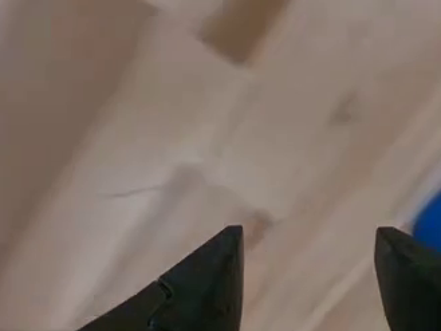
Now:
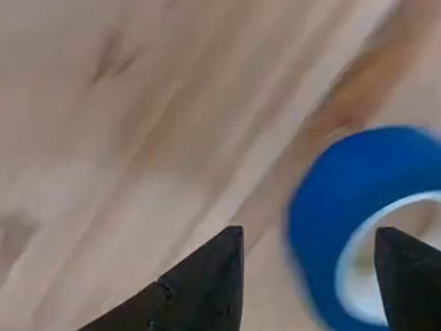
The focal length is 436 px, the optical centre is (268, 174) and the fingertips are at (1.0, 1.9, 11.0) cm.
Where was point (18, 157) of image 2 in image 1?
[277, 171]
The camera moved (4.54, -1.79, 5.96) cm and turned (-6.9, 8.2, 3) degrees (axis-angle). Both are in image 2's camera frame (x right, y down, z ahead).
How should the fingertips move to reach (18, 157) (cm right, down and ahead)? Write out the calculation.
Same point in image 1: (277, 171)
Lens distortion: small
With the camera's turn undone = (277, 171) rotated by (6.9, -8.2, -3) degrees = (213, 119)
Shift in x = 213 - 18 = 195 px
Pixels from centre = 213 - 268 = -55 px
Depth = (focal length * move right - pixels from centre * move ahead) / shift = (436 * 4.54 - (-55) * 5.96) / 195 = (1979.44 - (-327.8)) / 195 = 2307.24 / 195 = 11.8 cm
Right of the camera = (x - centre x) * depth / focal length = (18 - 268) * 11.8 / 436 = -6.8 cm
Down from the camera = (y - centre y) * depth / focal length = (157 - 174) * 11.8 / 436 = -0.5 cm
From the fingertips = (right, down, depth) - fingertips = (-6.8, -0.5, 11.8) - (1.0, 1.9, 11.0) = (-7.8, -2.4, 0.8) cm
Would the fingertips close on that exact spot? no
